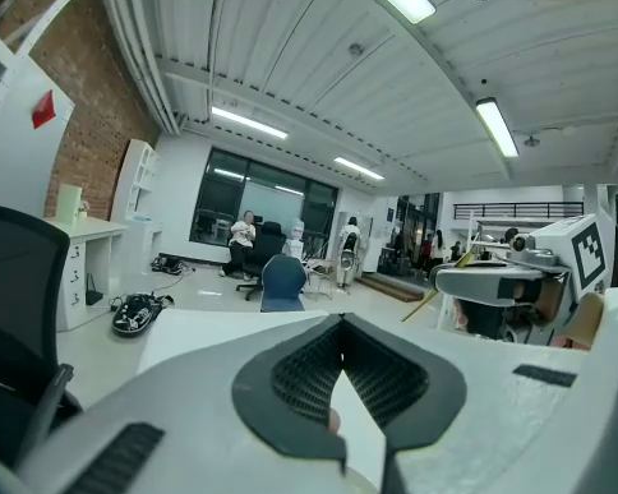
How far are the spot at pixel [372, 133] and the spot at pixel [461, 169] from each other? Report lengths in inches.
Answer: Approx. 81.1 in.
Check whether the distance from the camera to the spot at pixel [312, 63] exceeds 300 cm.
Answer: No.
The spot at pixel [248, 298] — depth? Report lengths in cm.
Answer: Approx. 271.8 cm.
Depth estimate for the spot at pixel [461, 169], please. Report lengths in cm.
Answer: Approx. 294.6 cm.
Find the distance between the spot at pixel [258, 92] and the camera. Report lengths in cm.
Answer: Approx. 223.1 cm.
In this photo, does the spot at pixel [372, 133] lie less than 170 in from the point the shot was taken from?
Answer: Yes.
